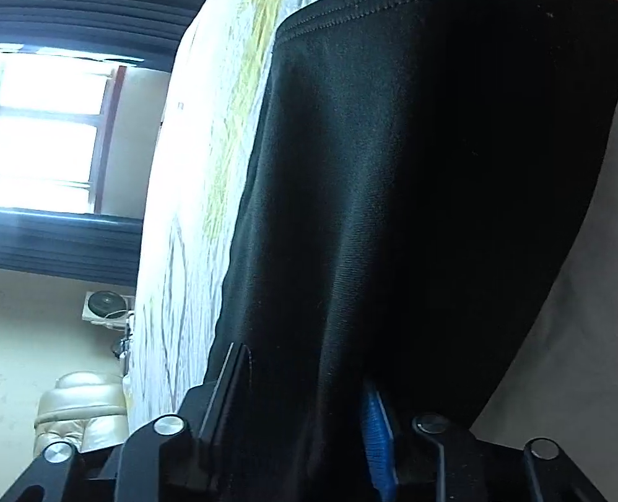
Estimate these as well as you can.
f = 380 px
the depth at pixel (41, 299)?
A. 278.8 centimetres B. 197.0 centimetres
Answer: A. 278.8 centimetres
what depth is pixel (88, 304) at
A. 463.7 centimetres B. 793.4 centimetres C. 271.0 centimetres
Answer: C. 271.0 centimetres
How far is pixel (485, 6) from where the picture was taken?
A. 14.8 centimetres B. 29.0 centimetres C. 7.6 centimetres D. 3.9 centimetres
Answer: C. 7.6 centimetres
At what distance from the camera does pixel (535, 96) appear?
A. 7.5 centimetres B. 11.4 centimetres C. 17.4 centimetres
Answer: A. 7.5 centimetres
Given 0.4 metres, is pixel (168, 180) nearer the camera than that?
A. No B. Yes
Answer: A. No
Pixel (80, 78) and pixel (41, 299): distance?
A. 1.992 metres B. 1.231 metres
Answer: A. 1.992 metres
